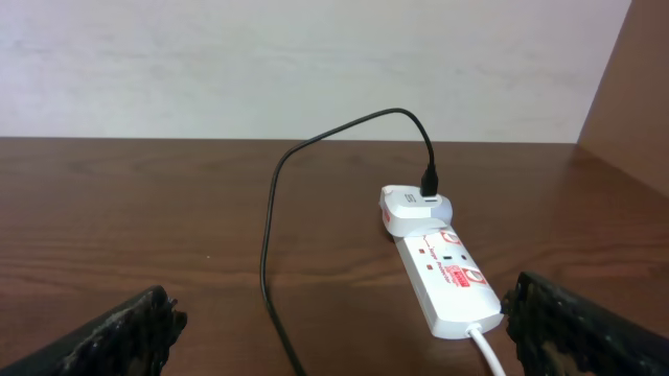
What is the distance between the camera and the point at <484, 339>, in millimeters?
Around 263 millimeters.
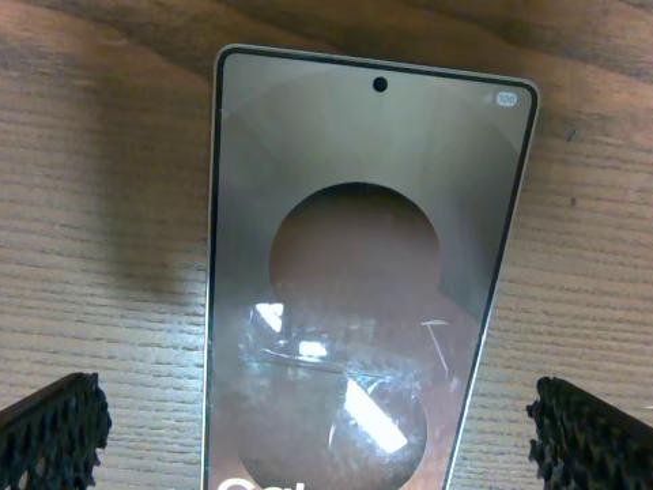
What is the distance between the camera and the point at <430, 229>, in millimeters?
Around 123 millimeters.
